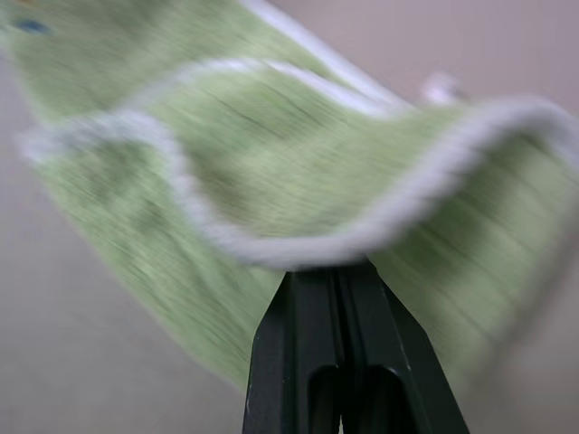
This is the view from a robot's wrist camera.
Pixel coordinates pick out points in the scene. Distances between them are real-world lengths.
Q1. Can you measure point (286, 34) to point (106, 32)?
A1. Between point (286, 34) and point (106, 32), the distance is 8.2 cm.

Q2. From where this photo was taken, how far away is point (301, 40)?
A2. The z-distance from the camera to point (301, 40) is 14.5 cm.

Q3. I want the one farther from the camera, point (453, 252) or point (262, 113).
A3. Of point (453, 252) and point (262, 113), the camera is farther from point (262, 113).

